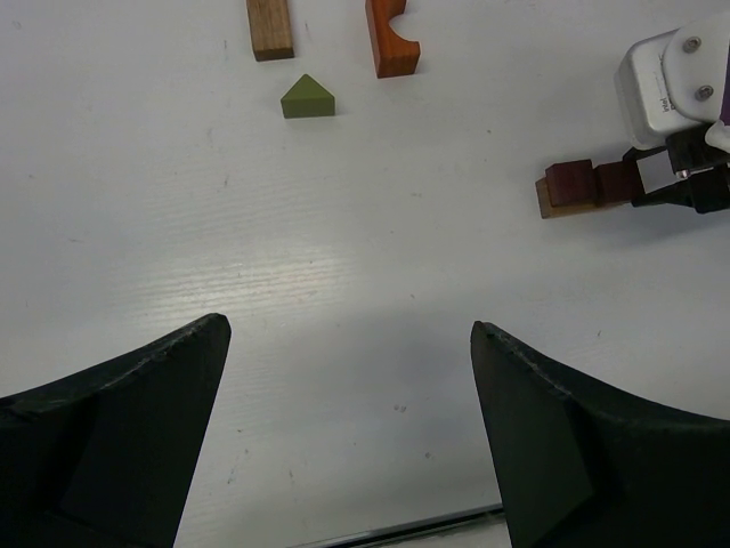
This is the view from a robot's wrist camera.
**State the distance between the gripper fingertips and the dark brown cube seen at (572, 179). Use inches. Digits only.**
9.7

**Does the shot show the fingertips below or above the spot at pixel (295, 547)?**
above

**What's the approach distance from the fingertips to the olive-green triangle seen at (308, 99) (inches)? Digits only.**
8.5

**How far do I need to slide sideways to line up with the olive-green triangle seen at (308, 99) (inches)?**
1.4 left

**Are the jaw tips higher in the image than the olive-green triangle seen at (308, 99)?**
no

